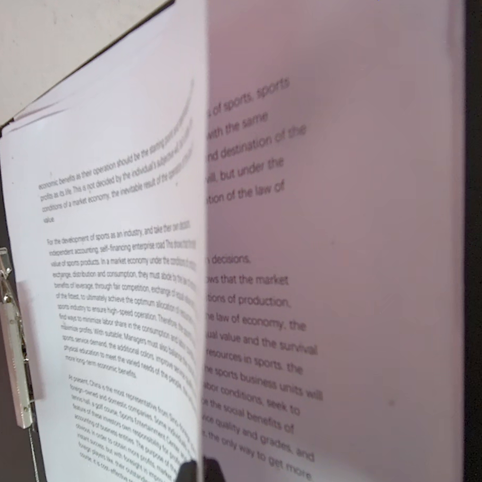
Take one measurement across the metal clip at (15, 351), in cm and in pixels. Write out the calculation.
Actual size ≈ 11.4 cm
Endpoints: (0, 247), (27, 427)
Apparent size = sqrt((27 - 0)^2 + (427 - 247)^2) = 182 px
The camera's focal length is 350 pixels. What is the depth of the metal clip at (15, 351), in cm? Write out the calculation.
Depth = focal length * actual size / apparent size = 350 * 11.4 / 182 = 21.9 cm
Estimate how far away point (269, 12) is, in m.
0.097
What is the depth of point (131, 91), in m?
0.137
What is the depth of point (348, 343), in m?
0.098
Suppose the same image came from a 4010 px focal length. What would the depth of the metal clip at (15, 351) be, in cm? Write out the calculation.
Depth = focal length * actual size / apparent size = 4010 * 11.4 / 182 = 251.2 cm
